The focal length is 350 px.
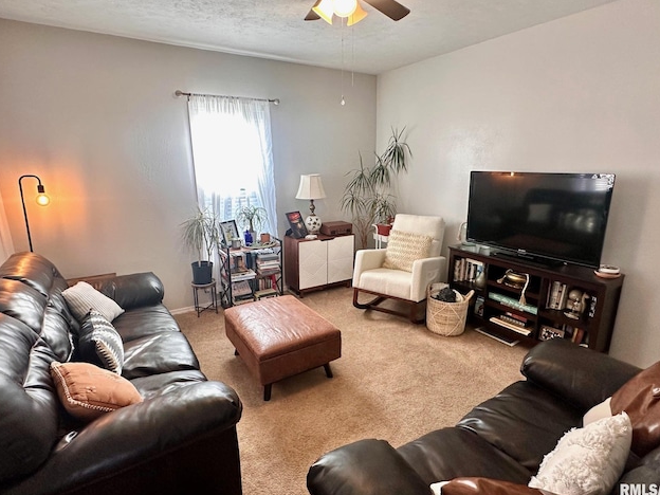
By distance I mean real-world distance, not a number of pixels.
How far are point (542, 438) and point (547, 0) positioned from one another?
104 inches

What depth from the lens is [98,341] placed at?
1710 millimetres

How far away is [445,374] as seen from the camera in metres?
2.51

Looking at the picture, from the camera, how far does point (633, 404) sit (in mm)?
1157

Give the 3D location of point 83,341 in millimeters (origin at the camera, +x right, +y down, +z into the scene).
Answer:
(-1230, 467, 1759)

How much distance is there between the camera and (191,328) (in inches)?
129

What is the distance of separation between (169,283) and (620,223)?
386 centimetres

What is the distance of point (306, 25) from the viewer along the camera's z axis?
2725 mm

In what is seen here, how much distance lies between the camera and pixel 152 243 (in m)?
3.38

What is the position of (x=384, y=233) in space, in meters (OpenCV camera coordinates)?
(0.65, -0.17, 4.13)

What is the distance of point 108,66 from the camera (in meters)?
2.95

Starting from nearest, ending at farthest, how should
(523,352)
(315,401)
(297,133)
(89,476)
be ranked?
(89,476) < (315,401) < (523,352) < (297,133)

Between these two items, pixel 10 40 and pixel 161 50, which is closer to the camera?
pixel 10 40

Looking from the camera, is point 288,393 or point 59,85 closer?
point 288,393

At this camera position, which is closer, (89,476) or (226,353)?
(89,476)

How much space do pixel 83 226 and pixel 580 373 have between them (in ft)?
12.0

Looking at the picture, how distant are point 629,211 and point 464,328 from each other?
1530 millimetres

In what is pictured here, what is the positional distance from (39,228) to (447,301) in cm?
348

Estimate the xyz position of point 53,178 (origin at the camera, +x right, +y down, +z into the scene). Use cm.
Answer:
(-227, -57, 290)

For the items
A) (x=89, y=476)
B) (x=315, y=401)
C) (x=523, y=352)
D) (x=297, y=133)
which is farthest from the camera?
(x=297, y=133)

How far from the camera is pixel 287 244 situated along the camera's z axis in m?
4.07

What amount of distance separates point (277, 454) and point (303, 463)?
154 millimetres

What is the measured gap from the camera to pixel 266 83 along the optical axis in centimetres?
369
